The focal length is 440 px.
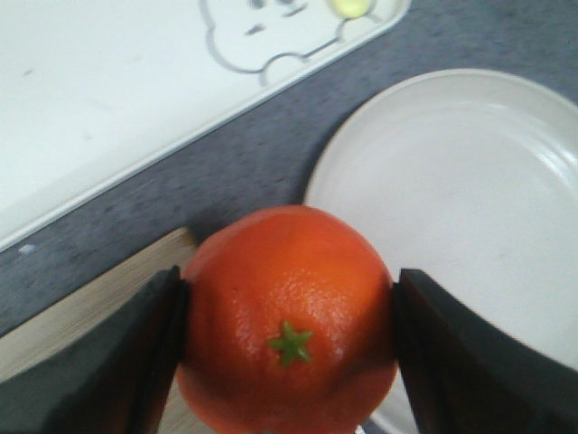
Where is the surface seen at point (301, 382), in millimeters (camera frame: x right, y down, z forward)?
(2, 40, 96)

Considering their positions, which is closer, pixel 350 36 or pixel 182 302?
pixel 182 302

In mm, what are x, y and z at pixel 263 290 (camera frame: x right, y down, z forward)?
(-6, 22, 102)

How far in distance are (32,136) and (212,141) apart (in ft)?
0.294

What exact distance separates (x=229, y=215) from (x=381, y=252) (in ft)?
0.272

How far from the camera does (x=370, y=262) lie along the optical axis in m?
0.116

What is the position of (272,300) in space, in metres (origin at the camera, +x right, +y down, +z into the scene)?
(-0.004, 0.024, 0.101)

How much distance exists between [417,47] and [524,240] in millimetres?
134

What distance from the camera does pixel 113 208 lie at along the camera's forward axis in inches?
8.80

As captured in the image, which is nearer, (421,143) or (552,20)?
(421,143)

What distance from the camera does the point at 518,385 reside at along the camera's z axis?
0.066 meters

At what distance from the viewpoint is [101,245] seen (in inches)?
8.53

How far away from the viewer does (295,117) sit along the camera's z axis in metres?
0.256

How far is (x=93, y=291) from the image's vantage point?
19.5cm

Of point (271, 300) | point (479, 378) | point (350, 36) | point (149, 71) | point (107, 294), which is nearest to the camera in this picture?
point (479, 378)

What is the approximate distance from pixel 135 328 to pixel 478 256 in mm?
207

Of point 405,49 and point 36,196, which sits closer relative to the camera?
point 36,196

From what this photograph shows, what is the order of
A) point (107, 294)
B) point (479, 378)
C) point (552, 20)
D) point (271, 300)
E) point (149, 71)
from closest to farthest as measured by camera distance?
point (479, 378) → point (271, 300) → point (107, 294) → point (149, 71) → point (552, 20)

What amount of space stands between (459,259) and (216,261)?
0.171 m

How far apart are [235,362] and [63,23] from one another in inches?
9.02

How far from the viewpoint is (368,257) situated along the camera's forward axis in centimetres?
11.8

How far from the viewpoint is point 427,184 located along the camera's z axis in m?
0.252

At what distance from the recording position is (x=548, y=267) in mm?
249
